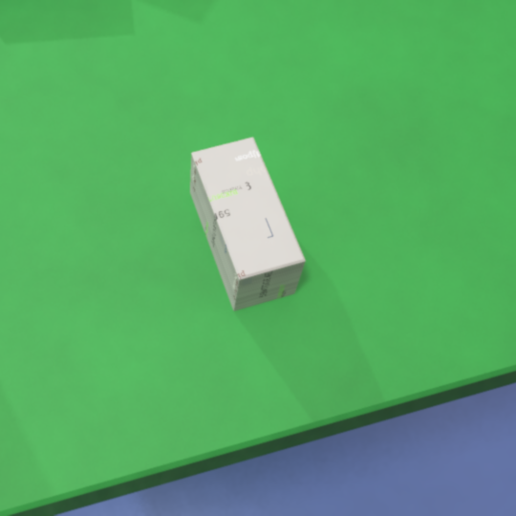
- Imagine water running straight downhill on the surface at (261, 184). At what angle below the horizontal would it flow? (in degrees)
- Approximately 0°.
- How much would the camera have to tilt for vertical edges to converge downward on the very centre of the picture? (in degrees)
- Approximately 27°.
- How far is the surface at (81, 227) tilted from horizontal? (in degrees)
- Approximately 0°.
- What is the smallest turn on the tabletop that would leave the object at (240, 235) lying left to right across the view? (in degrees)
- Approximately 70°.
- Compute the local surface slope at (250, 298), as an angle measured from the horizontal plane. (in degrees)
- Approximately 90°.
